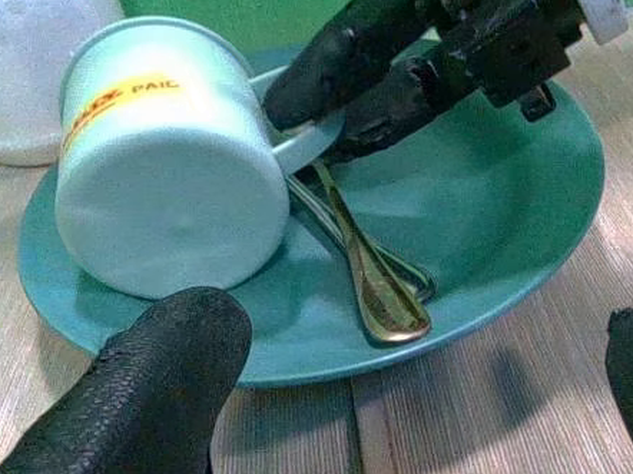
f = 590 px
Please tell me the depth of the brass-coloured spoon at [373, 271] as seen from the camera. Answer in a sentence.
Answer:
The distance between the lens and the brass-coloured spoon at [373, 271] is 19.2 cm.
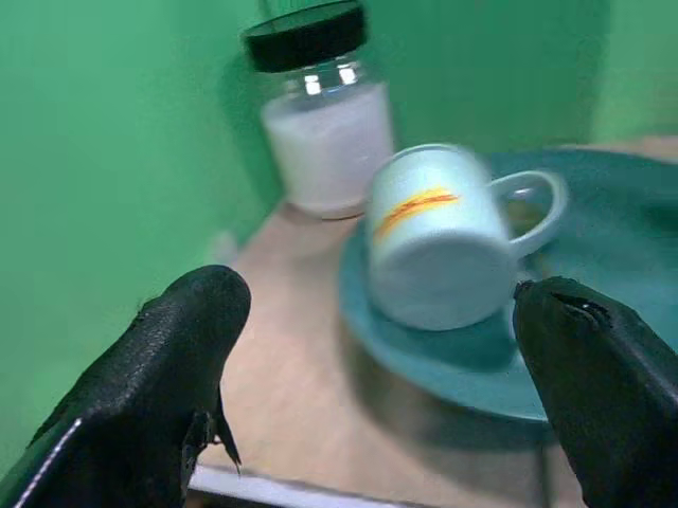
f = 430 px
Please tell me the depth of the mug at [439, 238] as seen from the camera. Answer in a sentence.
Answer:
The distance between the lens and the mug at [439, 238] is 18.7 cm.
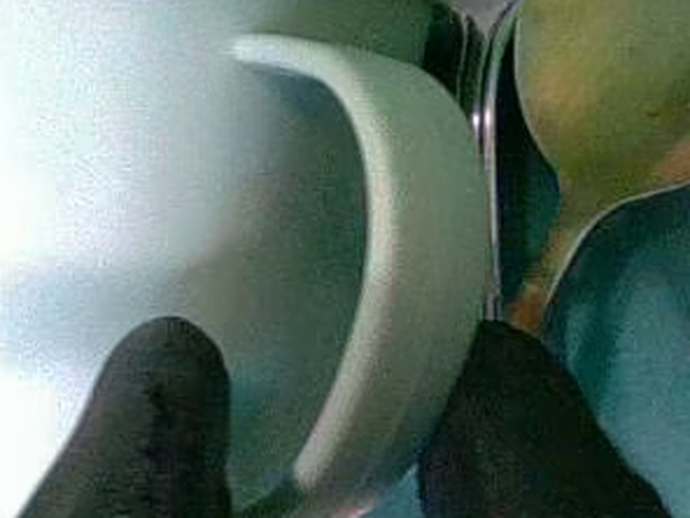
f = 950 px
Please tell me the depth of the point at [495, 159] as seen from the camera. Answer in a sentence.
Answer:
The distance between the lens and the point at [495, 159] is 12.4 cm.
